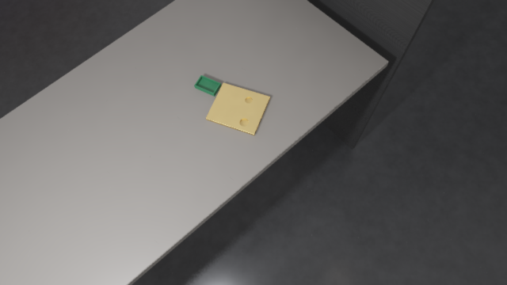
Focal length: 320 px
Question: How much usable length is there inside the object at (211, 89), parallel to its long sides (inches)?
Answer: 2.6 in

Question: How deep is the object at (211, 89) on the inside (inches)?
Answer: 0.5 in

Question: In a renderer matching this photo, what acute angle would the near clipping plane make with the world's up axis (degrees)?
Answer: 67 degrees

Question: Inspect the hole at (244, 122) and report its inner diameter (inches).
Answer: 1.1 in

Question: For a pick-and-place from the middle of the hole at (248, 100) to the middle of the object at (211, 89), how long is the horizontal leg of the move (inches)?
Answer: 5.7 in

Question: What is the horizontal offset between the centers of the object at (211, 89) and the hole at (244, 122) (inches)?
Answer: 7.1 in

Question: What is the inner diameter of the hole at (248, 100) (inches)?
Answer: 0.9 in

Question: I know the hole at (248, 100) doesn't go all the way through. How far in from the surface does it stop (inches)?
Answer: 0.3 in

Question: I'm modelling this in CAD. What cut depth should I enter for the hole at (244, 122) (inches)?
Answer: 0.4 in

